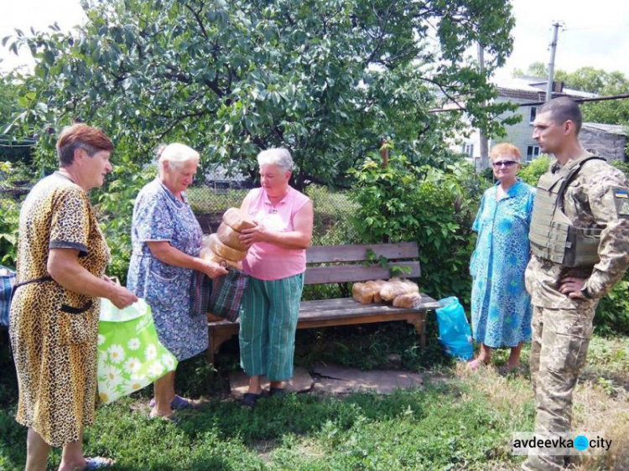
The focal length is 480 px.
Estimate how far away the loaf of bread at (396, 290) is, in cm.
452.3
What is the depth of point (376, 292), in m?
4.598
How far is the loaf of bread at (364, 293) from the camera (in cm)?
457.8
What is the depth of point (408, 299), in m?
4.438
